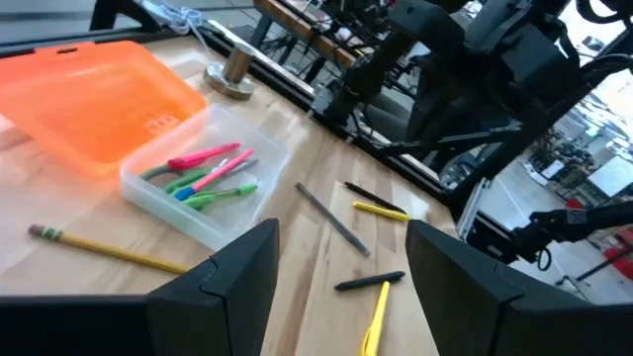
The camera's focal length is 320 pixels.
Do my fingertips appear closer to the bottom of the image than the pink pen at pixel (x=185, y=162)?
Yes.
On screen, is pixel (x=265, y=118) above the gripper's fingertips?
Yes.
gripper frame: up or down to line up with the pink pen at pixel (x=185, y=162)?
Down.
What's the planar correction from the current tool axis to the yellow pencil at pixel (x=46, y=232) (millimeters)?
Left by 219 millimeters; down by 65 millimeters.
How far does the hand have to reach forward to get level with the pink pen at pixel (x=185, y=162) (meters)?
~0.249 meters.
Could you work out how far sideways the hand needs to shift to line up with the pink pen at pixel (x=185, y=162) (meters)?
Left by 0.161 meters.
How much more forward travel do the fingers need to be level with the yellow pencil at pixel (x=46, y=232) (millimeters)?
~117 millimeters.
